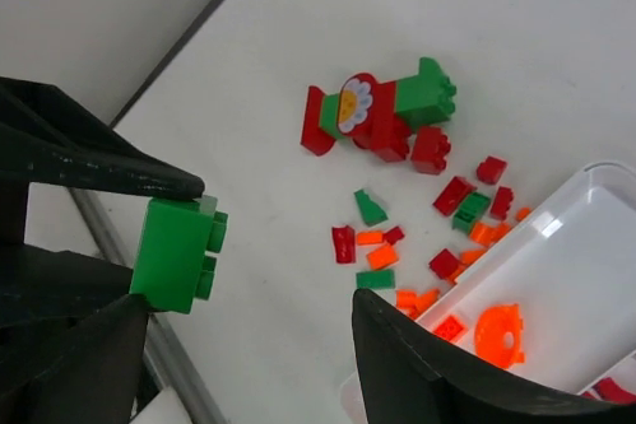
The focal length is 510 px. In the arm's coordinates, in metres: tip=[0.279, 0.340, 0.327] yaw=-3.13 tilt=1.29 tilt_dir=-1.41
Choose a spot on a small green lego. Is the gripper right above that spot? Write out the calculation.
Small green lego: pixel (372, 214)
Going straight down, the gripper lands at: (442, 383)
Offset right in the picture ≈ -0.038 m
Offset up in the picture ≈ 0.146 m
Picture right, in the arm's axes = (cos(yaw), sin(yaw)) = (cos(-3.13), sin(-3.13)) = (-1.000, -0.012)
Picture up, in the arm's axes = (-sin(yaw), cos(yaw)) = (0.012, -1.000)
Move = offset right × picture right + offset up × picture up = -0.038 × (-1.000, -0.012) + 0.146 × (0.012, -1.000) = (0.040, -0.146) m
Target = tip + move = (0.279, 0.340) + (0.040, -0.146) = (0.319, 0.194) m
Length of the move = √(0.040² + (-0.146)²) = 0.151 m
Lined up (within 0.02 m)? 0.151 ≥ 0.02, so no
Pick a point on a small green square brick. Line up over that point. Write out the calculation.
Small green square brick: pixel (386, 278)
Going straight down, the gripper lands at: (442, 383)
Offset right in the picture ≈ -0.033 m
Offset up in the picture ≈ 0.088 m
Picture right, in the arm's axes = (cos(yaw), sin(yaw)) = (cos(-3.13), sin(-3.13)) = (-1.000, -0.012)
Picture up, in the arm's axes = (-sin(yaw), cos(yaw)) = (0.012, -1.000)
Move = offset right × picture right + offset up × picture up = -0.033 × (-1.000, -0.012) + 0.088 × (0.012, -1.000) = (0.034, -0.088) m
Target = tip + move = (0.279, 0.340) + (0.034, -0.088) = (0.313, 0.252) m
Length of the move = √(0.034² + (-0.088)²) = 0.094 m
Already lined up (within 0.02 m)? 0.094 ≥ 0.02, so no
